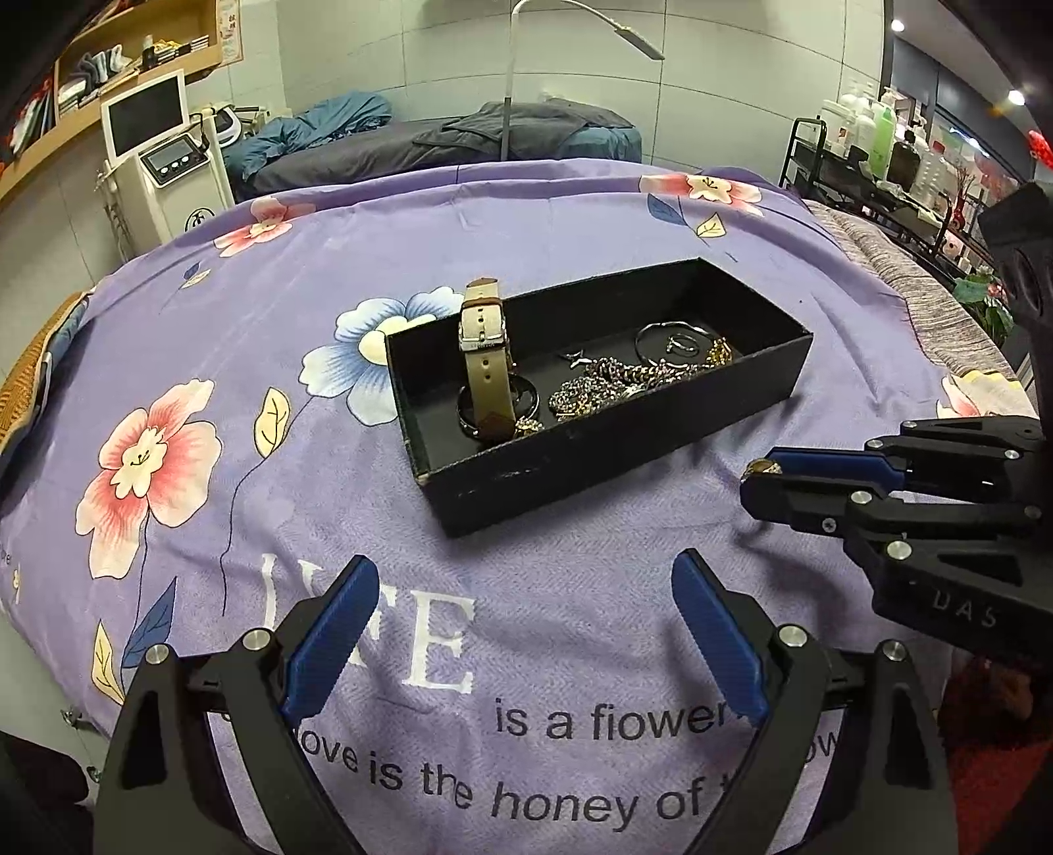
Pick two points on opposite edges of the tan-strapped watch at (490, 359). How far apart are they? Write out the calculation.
True span ≈ 1.8 cm
Edge pixels: (466, 364), (510, 356)
Apparent span = √((510 − 466)² + (364 − 356)²) = 45 px
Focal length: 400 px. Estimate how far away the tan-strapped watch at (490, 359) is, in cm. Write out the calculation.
Depth = focal length × true span / apparent span = 400 × 1.8 / 45 = 16.0 cm
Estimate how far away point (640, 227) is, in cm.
33.7
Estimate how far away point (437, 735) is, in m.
0.106
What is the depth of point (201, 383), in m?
0.228
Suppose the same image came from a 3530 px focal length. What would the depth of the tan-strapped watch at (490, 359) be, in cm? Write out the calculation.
Depth = focal length × true span / apparent span = 3530 × 1.8 / 45 = 141.2 cm
